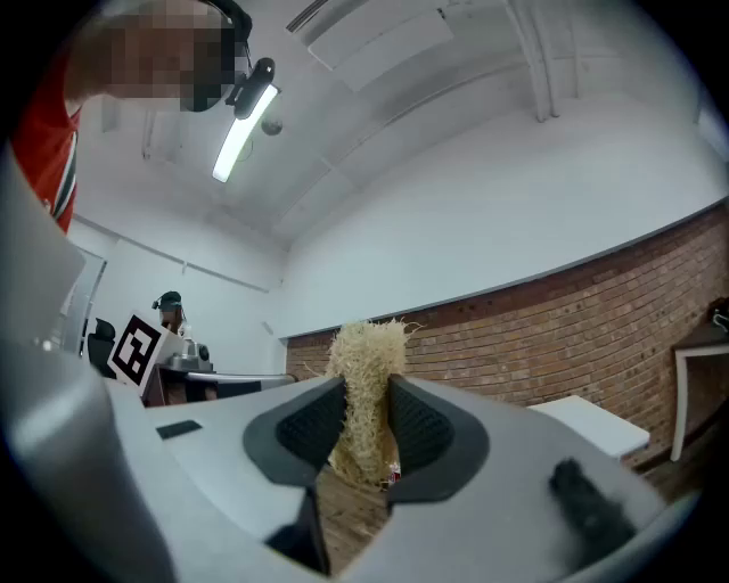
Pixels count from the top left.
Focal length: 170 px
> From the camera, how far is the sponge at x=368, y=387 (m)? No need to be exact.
0.10
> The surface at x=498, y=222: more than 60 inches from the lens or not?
no
